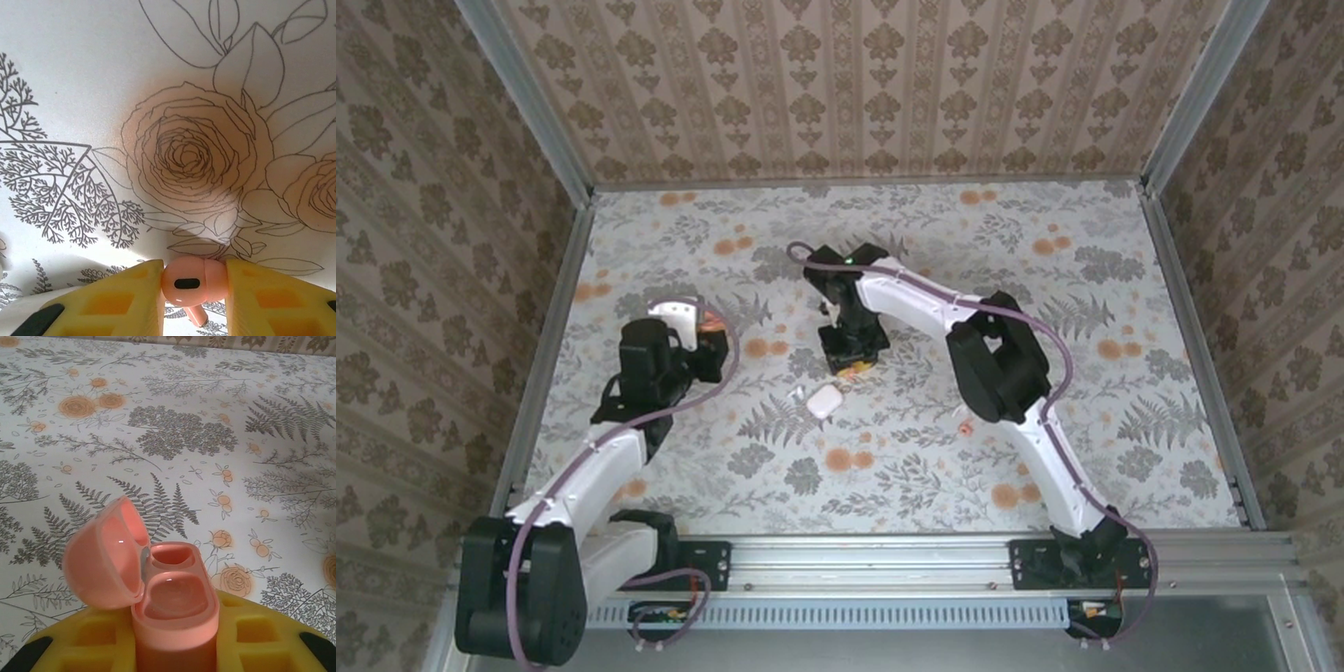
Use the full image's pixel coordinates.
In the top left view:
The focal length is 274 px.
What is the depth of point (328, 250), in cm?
8.2
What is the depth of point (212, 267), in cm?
8.8
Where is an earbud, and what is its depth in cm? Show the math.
Pixel: (186, 282)
Edge pixels: (176, 305), (216, 261)
Span in the image = √((216 − 176)² + (305 − 261)²) = 59 px
Real span ≈ 1.9 cm
Depth = focal length × real span / span in the image = 274 × 1.9 / 59 = 8.8 cm
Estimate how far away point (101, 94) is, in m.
0.069
